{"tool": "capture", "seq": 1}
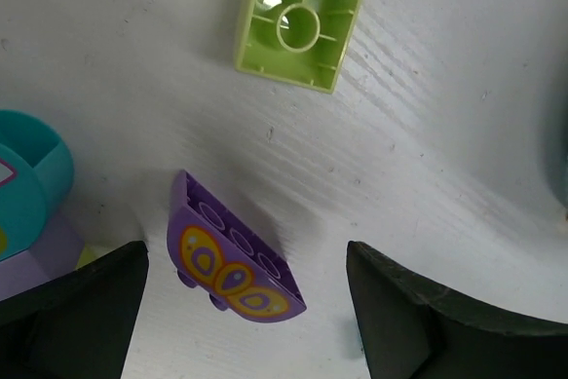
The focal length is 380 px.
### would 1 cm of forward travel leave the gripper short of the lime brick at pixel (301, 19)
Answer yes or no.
yes

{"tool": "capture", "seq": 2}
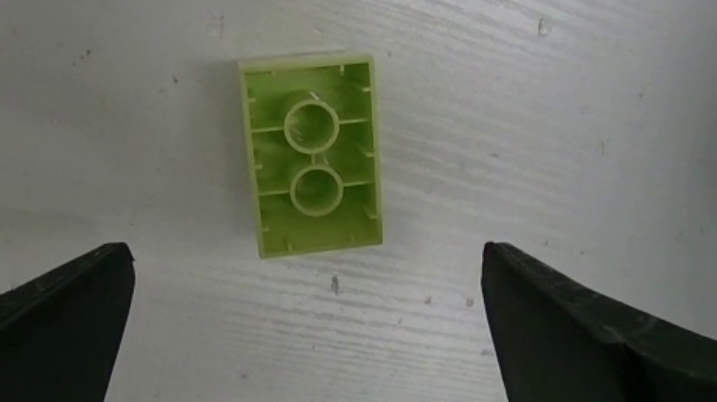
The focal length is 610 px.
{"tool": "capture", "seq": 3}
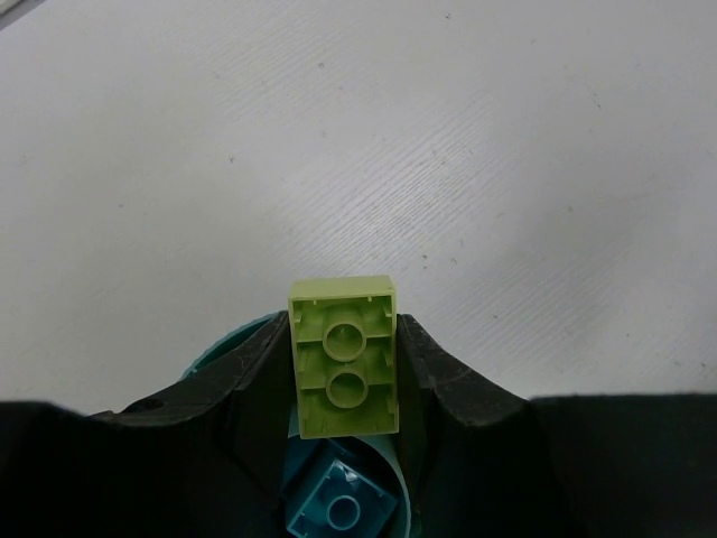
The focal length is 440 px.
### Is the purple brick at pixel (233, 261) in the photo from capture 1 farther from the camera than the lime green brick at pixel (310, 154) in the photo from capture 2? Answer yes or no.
no

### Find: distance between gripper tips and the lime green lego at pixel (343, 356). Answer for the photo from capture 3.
2.0 cm

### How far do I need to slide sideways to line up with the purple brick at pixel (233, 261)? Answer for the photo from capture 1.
left: 0.3 cm

